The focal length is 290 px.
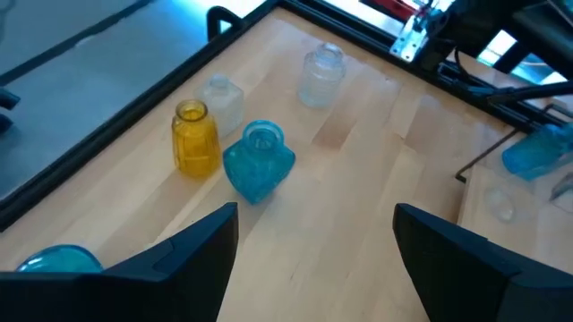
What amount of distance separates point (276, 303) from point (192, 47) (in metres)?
1.883

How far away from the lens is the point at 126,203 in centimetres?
38.0

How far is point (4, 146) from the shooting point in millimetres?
1287

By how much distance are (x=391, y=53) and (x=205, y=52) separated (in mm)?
397

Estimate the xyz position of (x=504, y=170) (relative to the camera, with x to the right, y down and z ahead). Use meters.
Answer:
(0.410, 0.012, 0.545)

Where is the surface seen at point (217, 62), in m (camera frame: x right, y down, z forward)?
(-0.136, -0.193, 0.548)

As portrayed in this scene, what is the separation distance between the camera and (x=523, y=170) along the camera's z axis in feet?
1.744

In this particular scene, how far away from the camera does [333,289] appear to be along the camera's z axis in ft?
1.224

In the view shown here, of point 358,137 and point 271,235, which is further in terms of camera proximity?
point 358,137

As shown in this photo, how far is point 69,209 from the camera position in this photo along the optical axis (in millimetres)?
362

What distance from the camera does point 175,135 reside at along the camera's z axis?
358 millimetres

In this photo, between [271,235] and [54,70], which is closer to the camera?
[271,235]

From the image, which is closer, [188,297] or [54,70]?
[188,297]

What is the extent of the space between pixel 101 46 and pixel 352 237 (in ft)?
6.427

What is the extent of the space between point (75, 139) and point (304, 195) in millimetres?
1416

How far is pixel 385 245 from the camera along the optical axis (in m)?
0.419

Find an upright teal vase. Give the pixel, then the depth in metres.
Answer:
(260, 161), 0.333 metres

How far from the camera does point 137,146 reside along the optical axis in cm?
42.6
